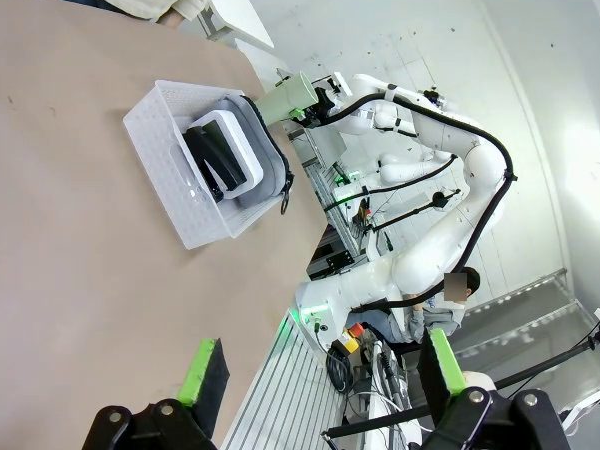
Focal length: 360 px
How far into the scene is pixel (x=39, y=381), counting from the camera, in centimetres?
~20.6 centimetres
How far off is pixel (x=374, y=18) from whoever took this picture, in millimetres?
~2579 millimetres
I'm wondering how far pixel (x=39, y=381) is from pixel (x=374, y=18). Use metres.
~3.082 metres
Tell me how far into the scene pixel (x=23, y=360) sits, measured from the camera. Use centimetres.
~20.1 centimetres
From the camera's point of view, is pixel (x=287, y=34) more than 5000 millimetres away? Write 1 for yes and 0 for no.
0
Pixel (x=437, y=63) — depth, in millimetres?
~2637 millimetres
